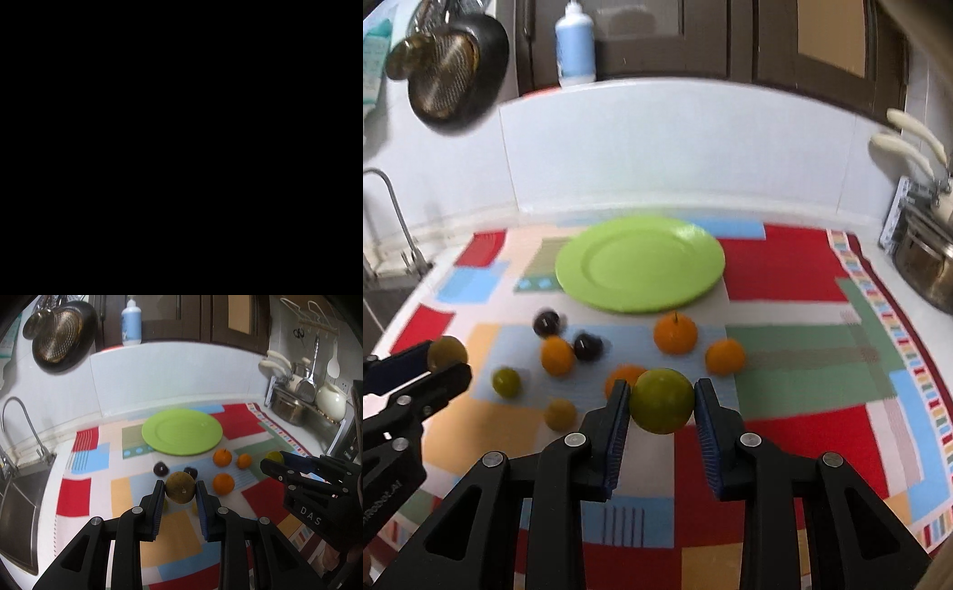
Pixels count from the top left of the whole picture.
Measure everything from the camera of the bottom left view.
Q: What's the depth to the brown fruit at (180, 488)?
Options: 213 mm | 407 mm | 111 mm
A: 111 mm
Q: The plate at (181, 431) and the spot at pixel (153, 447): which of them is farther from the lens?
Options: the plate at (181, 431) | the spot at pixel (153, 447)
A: the plate at (181, 431)
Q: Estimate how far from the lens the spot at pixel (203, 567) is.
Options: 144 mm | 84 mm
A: 144 mm
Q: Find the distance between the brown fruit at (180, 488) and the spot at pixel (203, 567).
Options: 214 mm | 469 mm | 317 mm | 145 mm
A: 145 mm
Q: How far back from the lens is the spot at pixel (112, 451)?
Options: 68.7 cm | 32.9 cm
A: 32.9 cm
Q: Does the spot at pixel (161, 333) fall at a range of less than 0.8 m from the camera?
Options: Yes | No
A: Yes
